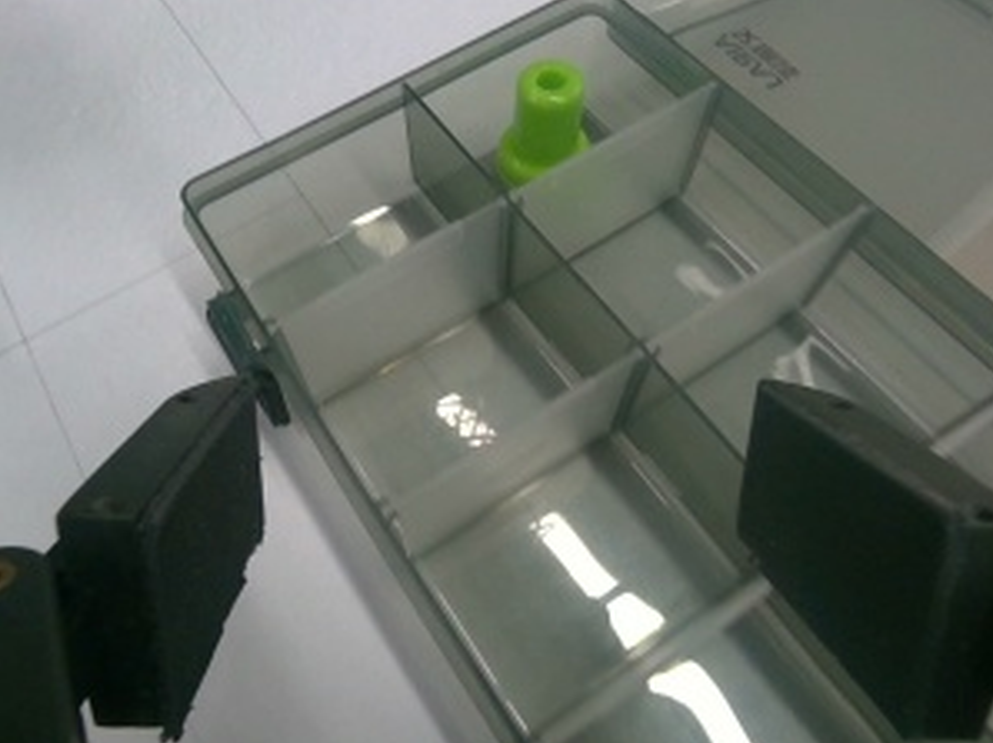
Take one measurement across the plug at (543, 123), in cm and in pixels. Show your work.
True size ≈ 1.9 cm
Opposite edges: (511, 123), (584, 123)
Size in pixels = 584 - 511 = 73 px
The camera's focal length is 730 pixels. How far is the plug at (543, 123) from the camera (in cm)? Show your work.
Depth = focal length * true size / size in pixels = 730 * 1.9 / 73 = 19.0 cm
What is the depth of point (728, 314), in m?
0.159
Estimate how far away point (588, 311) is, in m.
0.161
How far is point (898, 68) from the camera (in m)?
0.231
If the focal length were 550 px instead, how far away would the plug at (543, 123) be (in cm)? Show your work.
Depth = focal length * true size / size in pixels = 550 * 1.9 / 73 = 14.3 cm
